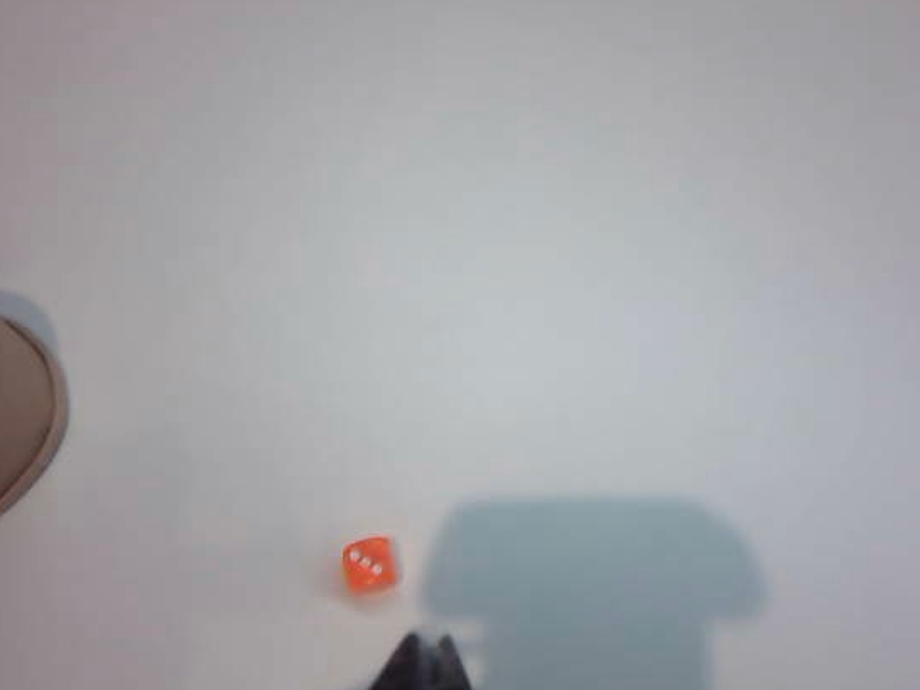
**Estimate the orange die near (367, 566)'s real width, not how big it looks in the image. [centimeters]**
1.4

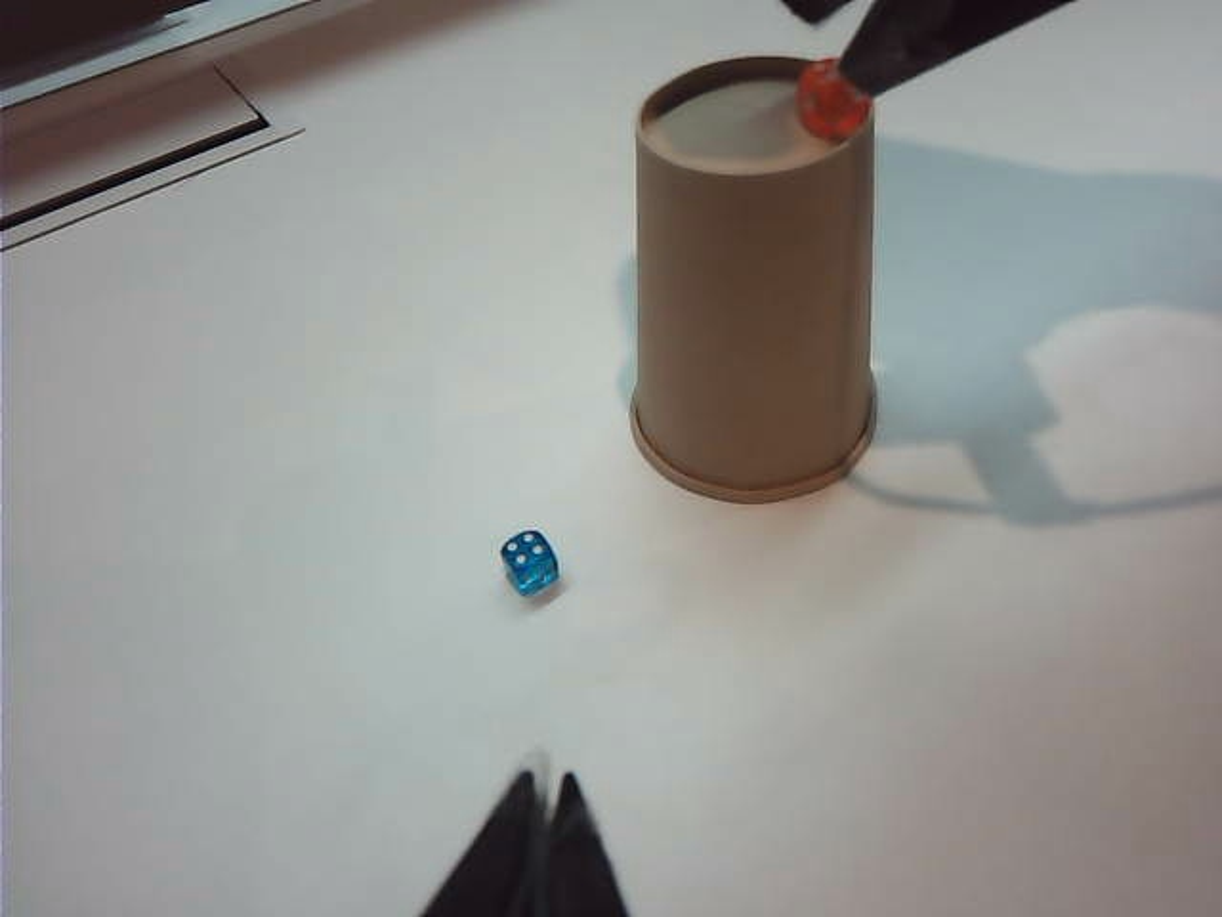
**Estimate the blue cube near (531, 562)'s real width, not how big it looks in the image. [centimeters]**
1.3

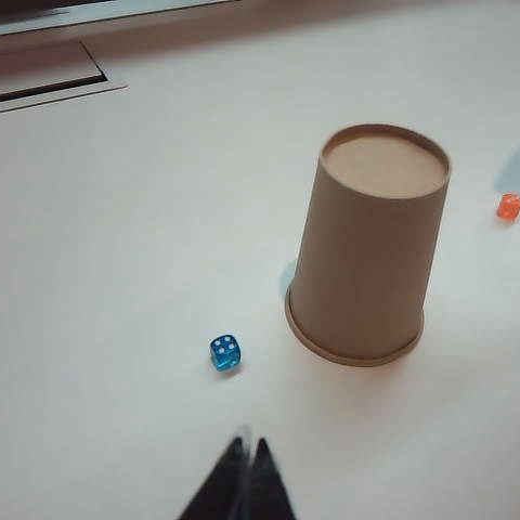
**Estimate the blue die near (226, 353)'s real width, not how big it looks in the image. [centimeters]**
1.4

